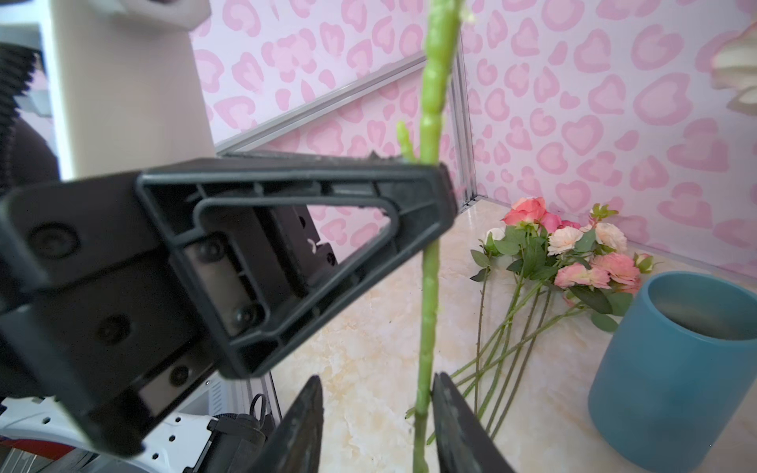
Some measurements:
To be level with the teal cup seen at (676, 373), the gripper must still advance 8.1cm.
Horizontally, the teal cup seen at (676, 373) is offset from the gripper to the right.
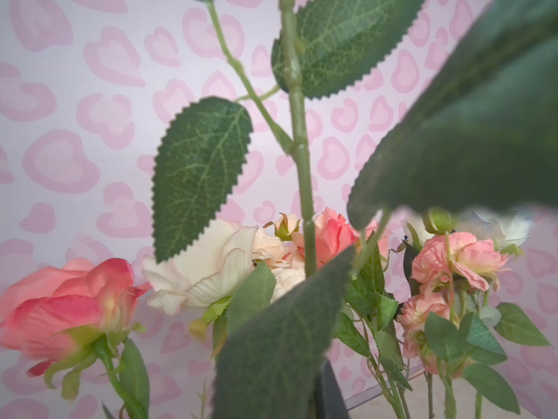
To be level with the rose seen at (203, 276), the gripper must still advance 7.2cm.
Horizontally, the rose seen at (203, 276) is offset from the gripper to the left.
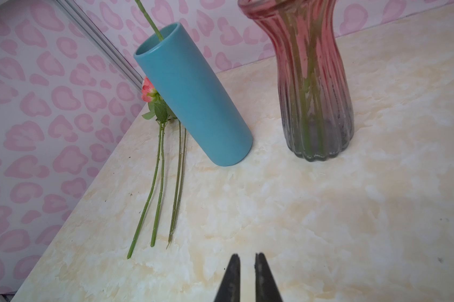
To be level with the stem seen at (141, 221), the gripper must still advance 22.5cm.
Horizontally, the stem seen at (141, 221) is offset from the gripper to the left.
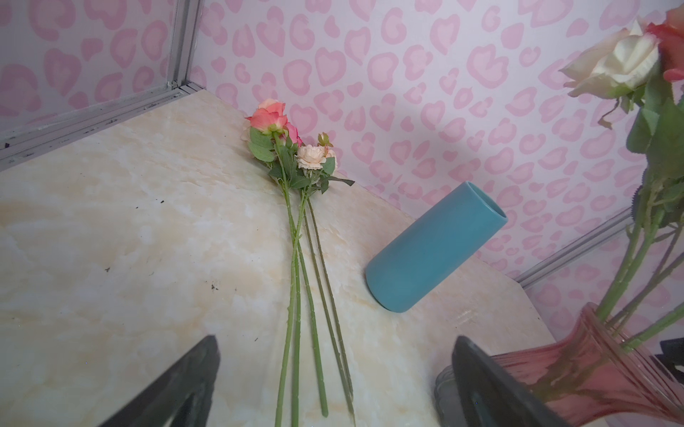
To be level with the blue vase seen at (445, 236), the gripper must still advance 21.0cm.
Horizontally, the blue vase seen at (445, 236) is offset from the gripper to the right.
